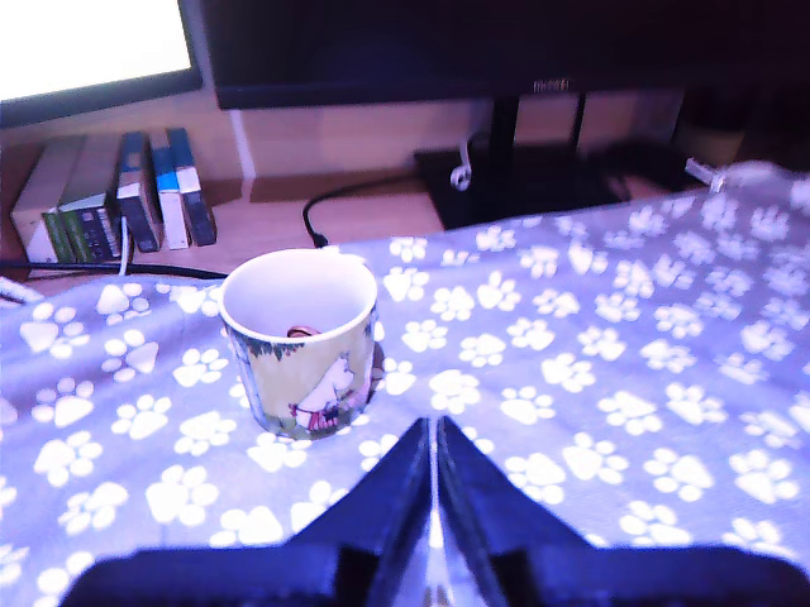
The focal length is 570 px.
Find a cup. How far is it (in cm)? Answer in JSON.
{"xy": [308, 382], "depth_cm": 29.3}
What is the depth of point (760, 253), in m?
0.49
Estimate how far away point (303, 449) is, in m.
0.32
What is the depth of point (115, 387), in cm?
34.9
